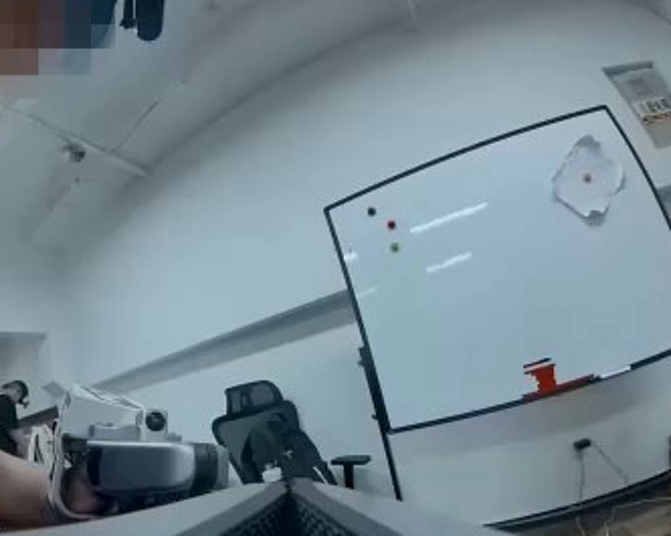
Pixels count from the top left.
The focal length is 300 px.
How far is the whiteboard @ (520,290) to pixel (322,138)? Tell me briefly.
Estimated: 140 centimeters.
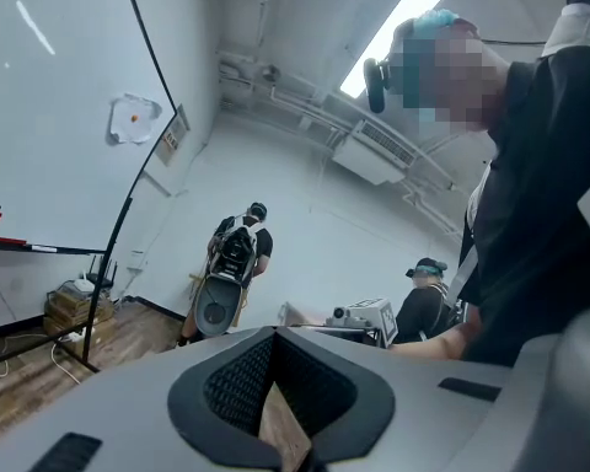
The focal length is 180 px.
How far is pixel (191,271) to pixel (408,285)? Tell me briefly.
Estimated: 344 centimeters.
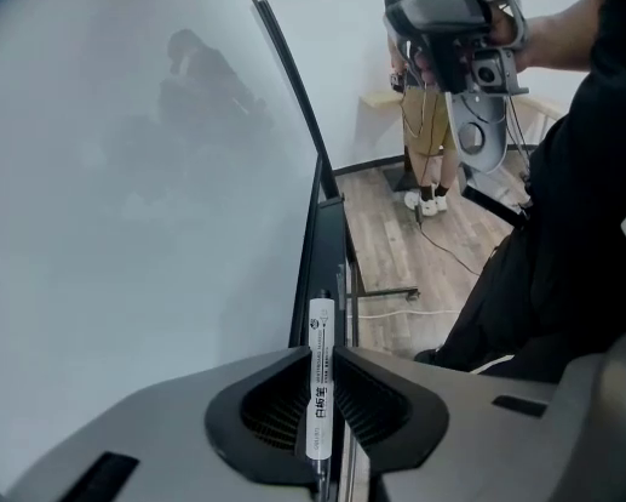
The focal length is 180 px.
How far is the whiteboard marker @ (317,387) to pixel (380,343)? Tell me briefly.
Estimated: 89 centimeters.
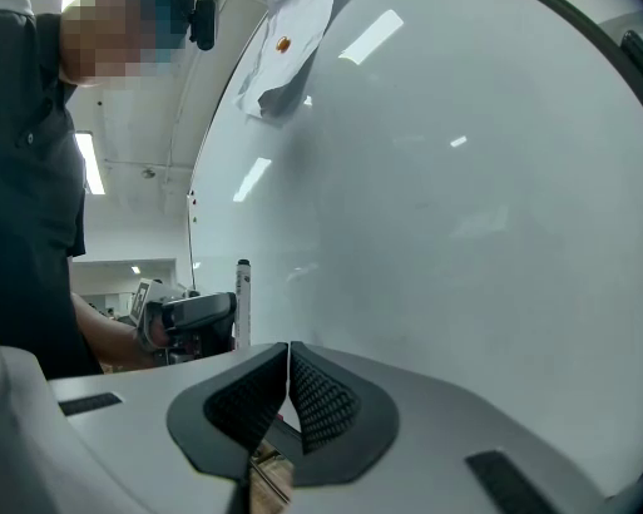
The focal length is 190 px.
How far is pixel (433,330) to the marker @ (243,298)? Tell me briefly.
Estimated: 17 centimeters.
